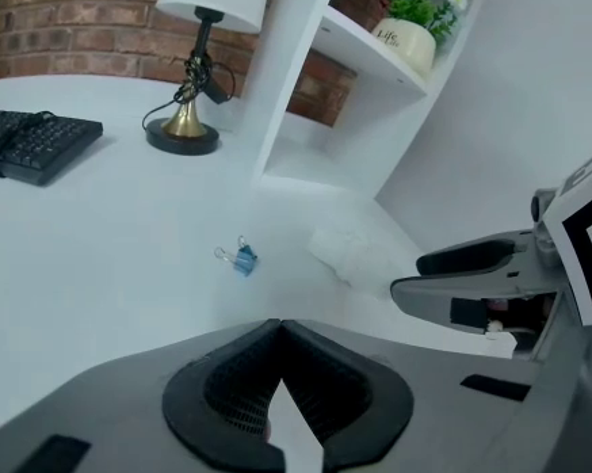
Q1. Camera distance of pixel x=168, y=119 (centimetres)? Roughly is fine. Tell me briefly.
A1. Depth: 29 cm.

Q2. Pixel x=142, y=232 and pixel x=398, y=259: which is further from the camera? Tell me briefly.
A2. Pixel x=398, y=259 is farther.

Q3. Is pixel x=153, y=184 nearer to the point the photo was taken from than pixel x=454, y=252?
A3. no

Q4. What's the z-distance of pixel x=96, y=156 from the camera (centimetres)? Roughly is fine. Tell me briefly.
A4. Close to 20 cm.

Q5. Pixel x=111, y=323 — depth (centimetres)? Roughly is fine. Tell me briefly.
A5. Around 10 cm.

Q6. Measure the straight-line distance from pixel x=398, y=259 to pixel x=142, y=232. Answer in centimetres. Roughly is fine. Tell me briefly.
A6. Just about 35 cm.

